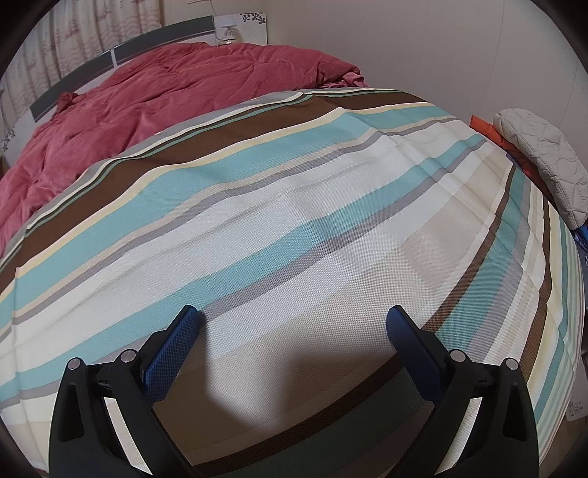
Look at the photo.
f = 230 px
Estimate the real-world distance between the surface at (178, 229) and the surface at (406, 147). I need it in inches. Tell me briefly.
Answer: 8.3 inches
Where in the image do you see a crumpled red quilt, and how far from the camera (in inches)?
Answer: (146, 92), 16.1 inches
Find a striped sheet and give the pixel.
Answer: (294, 205)
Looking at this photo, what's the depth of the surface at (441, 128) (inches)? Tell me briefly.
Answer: Approximately 9.3 inches.
